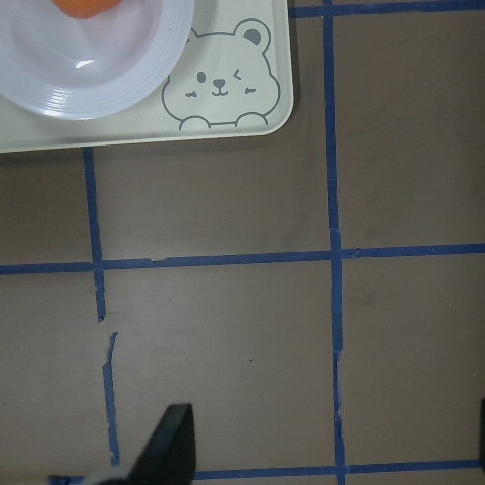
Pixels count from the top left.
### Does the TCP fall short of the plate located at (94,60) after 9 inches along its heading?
Yes.

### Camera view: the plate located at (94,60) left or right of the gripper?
Left.

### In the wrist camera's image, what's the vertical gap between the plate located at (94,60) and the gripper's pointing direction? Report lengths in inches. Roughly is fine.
Up 8 inches.

